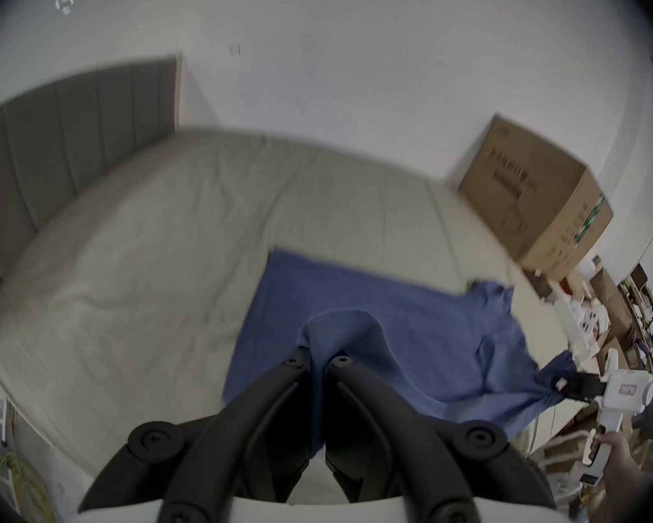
[request] What is the distance between the camera and pixel (x=430, y=260)? No need to be exact. Write numbers in words.
[reply] twenty-one inches
[request] Measure how far pixel (x=306, y=276) and pixel (x=293, y=269) are from each other. No need to be exact. Write numbers in words.
[reply] one inch
[request] What's the distance from my viewpoint to pixel (x=380, y=148)? No need to be exact. Write numbers in words.
[reply] thirty-nine inches
[request] Camera distance of pixel (x=251, y=256)? No need to be exact. Write numbers in words.
[reply] fifteen inches
[request] i need the depth for pixel (x=484, y=101)
No need to be exact. Write numbers in words.
[reply] thirty inches
